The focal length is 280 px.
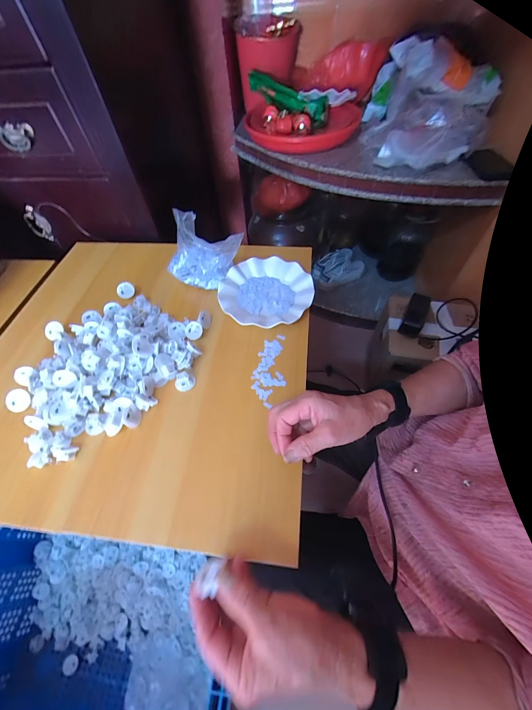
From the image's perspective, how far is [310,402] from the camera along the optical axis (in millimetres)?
316

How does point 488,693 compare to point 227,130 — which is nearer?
point 488,693

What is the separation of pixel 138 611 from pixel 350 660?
2.246ft

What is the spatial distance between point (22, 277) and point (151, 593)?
0.869 metres

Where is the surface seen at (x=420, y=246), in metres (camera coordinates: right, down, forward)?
(0.605, -0.425, 1.082)

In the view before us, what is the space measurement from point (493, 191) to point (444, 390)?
0.631 metres

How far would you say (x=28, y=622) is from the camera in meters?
0.679

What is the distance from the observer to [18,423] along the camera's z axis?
1.474 feet

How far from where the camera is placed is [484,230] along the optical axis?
2.507ft

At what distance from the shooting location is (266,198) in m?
1.040

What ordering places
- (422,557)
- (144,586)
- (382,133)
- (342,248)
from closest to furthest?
(422,557)
(144,586)
(382,133)
(342,248)

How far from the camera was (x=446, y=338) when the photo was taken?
754 mm

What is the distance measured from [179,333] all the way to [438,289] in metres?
0.970

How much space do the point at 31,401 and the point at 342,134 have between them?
97.5cm

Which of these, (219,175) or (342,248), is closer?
(219,175)

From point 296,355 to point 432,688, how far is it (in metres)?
0.394

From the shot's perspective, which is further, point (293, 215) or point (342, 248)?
point (342, 248)

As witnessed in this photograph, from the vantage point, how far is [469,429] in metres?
0.326

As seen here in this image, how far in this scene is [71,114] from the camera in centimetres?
52.1

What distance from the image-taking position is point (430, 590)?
0.355 metres

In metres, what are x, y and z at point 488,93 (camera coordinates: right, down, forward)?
(0.562, -0.660, 0.698)

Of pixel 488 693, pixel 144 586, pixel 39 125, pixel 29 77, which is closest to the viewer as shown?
pixel 488 693

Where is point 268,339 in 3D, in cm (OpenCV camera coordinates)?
(0.5, -2.8, 50.3)
